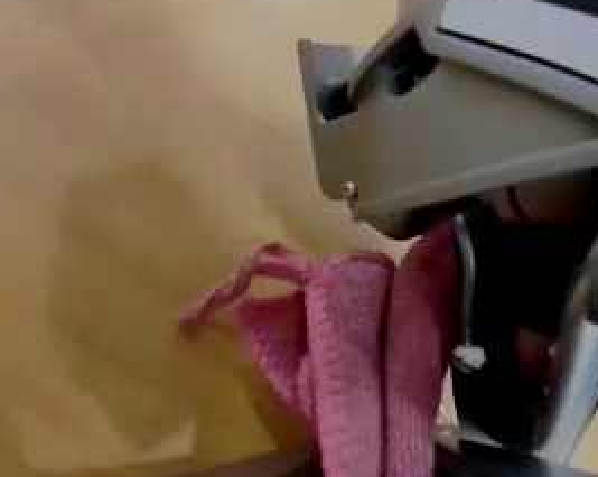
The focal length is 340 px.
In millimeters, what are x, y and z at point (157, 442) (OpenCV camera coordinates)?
(-61, 80, 125)

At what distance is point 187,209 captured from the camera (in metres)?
0.182

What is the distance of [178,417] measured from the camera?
13.3cm

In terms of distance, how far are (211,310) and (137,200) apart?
6.7 centimetres

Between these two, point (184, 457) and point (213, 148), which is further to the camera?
point (213, 148)

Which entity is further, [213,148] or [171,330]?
[213,148]

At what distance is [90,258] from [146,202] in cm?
3.9

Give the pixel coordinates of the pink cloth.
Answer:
[363,375]

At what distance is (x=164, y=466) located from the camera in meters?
0.121

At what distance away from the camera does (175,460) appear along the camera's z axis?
0.407 feet

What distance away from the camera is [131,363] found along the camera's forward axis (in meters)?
0.137

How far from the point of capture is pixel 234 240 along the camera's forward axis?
186mm

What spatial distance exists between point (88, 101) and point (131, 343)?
13.6cm

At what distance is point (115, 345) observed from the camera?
0.137m

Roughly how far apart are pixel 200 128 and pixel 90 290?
114 mm

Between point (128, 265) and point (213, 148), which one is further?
point (213, 148)

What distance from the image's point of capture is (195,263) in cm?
17.1

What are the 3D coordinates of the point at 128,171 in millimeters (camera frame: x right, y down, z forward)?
(-89, -35, 176)
